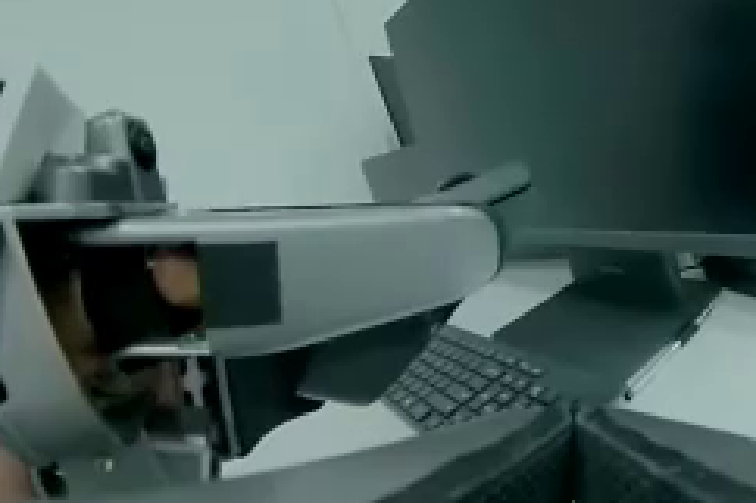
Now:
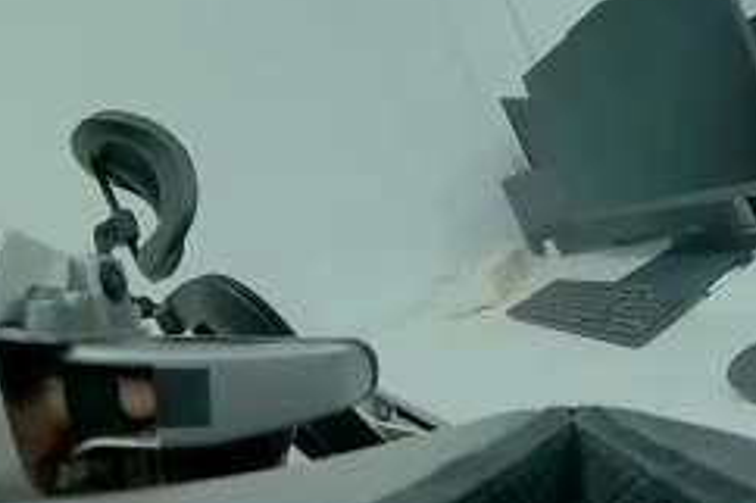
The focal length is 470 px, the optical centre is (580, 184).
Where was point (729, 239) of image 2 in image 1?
[662, 294]
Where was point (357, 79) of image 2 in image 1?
[195, 18]
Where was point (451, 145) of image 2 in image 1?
[308, 111]
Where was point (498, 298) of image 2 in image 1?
hidden
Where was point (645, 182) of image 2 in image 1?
[541, 201]
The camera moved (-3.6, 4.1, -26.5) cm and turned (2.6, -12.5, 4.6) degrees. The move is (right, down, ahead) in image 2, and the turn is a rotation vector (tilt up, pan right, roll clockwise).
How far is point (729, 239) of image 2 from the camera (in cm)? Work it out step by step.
Same point in image 1: (662, 294)
Lens distortion: small
With the camera's turn undone = (662, 294) rotated by (-2.6, 12.5, -4.6) degrees = (786, 313)
Disparity in y = 313 − 239 = 74 px
Pixels from centre = 313 − 184 = 129 px
Depth = (focal length × move down − pixels from centre × move ahead) / disparity = (470 × 4.1 − 129 × (-26.5)) / 74 = (1927 − (-3418.5)) / 74 = 5345.5 / 74 = 72.2 cm
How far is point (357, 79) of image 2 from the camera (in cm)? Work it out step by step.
Same point in image 1: (195, 18)
Lens distortion: too large to triangulate
Estimated depth ≈ 138.0 cm
